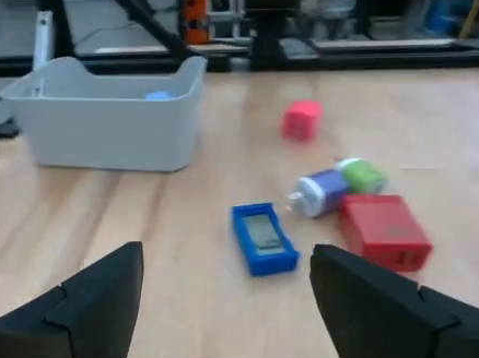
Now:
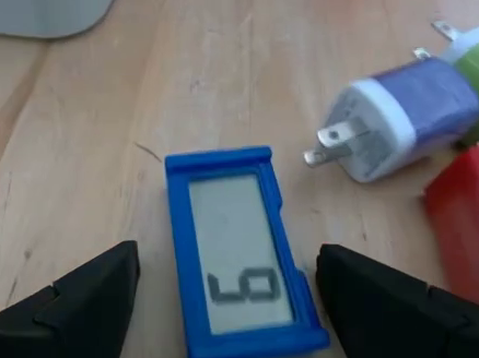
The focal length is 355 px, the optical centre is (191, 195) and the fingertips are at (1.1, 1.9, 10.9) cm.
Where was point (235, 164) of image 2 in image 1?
[259, 209]
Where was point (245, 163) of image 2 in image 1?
[263, 208]
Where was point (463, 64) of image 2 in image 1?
[344, 172]
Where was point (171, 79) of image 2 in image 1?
[227, 185]
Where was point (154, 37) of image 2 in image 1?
[216, 170]
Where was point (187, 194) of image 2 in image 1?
[244, 219]
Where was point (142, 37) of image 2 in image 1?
[210, 170]
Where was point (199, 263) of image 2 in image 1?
[251, 239]
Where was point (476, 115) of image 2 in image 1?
[348, 188]
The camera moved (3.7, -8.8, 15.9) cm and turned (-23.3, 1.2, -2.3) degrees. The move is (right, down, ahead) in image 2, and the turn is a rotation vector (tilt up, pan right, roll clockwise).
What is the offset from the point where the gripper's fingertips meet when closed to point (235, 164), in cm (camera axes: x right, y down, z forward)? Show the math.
Match in image 1: (259, 209)
Lens distortion: small
With the camera's turn undone = (259, 209) rotated by (23.3, -1.2, 2.3) degrees = (258, 62)
Shift in y = 62 − 164 = -102 px
Pixels from centre = 62 − 195 = -133 px
Depth = (focal length × move down − pixels from centre × move ahead) ÷ shift = (355 × (-8.8) − (-133) × 15.9) ÷ (-102) = (-3124 − (-2114.7)) ÷ (-102) = -1009.3 ÷ (-102) = 9.9 cm
Right of the camera = (x − centre x) × depth ÷ focal length = (235 − 191) × 9.9 ÷ 355 = 1.2 cm
Down from the camera = (y − centre y) × depth ÷ focal length = (164 − 195) × 9.9 ÷ 355 = -0.9 cm
Offset = (right, down, depth) − fingertips = (1.2, -0.9, 9.9) − (1.1, 1.9, 10.9) = (0.1, -2.8, -1.0) cm
Is that point where the fingertips would close? no
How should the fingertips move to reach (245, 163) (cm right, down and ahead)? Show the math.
Match in image 1: (263, 208)
Lens distortion: small
With the camera's turn undone = (263, 208) rotated by (23.3, -1.2, 2.3) degrees = (262, 61)
Shift in y = 61 − 163 = -102 px
Pixels from centre = 61 − 195 = -134 px
Depth = (focal length × move down − pixels from centre × move ahead) ÷ shift = (355 × (-8.8) − (-134) × 15.9) ÷ (-102) = (-3124 − (-2130.6)) ÷ (-102) = -993.4 ÷ (-102) = 9.7 cm
Right of the camera = (x − centre x) × depth ÷ focal length = (245 − 191) × 9.7 ÷ 355 = 1.5 cm
Down from the camera = (y − centre y) × depth ÷ focal length = (163 − 195) × 9.7 ÷ 355 = -0.9 cm
Offset = (right, down, depth) − fingertips = (1.5, -0.9, 9.7) − (1.1, 1.9, 10.9) = (0.4, -2.8, -1.2) cm
Is that point where the fingertips would close? no
